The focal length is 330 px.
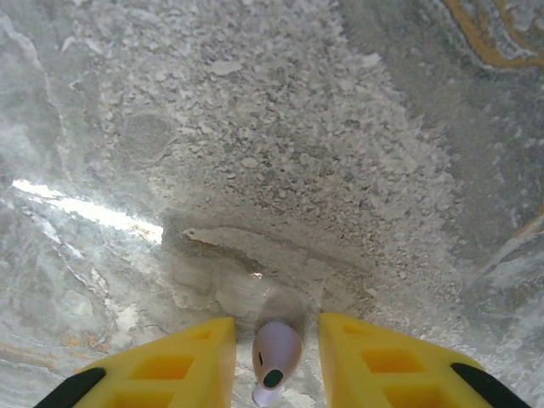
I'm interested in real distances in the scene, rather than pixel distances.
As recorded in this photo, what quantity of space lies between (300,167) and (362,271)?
0.033 meters

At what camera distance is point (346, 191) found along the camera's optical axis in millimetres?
78

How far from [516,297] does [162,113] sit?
10.4cm

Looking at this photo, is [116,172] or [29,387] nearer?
[116,172]

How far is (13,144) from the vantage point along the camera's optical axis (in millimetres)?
73

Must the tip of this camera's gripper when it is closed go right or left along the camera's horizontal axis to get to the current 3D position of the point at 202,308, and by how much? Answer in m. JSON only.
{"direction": "left", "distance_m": 0.021}

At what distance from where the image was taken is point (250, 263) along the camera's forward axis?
0.282ft

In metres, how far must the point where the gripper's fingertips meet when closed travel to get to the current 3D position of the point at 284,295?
0.012

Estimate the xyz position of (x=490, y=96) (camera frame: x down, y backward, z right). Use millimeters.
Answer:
(-23, -70, 46)

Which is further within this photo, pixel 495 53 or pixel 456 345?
pixel 456 345

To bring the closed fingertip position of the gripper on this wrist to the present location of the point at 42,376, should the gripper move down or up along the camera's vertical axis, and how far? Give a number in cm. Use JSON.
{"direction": "down", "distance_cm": 1.7}

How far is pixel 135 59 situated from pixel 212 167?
0.027 meters

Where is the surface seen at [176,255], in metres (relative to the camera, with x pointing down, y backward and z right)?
(0.013, -0.085, -0.025)

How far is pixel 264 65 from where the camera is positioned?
0.221 ft

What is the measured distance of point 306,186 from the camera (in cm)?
7.8

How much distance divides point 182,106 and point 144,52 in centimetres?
1.3

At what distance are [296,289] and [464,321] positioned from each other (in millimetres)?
50

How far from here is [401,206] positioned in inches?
3.15

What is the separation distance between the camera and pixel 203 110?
0.233ft

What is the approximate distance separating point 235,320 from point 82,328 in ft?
0.143

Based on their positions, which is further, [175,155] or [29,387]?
[29,387]

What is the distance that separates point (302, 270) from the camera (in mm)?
87

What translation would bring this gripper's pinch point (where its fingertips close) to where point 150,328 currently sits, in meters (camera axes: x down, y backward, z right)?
(0.000, 0.000, -0.036)

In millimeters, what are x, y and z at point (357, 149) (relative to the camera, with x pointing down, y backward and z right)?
(-12, -74, 19)

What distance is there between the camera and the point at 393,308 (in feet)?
0.302
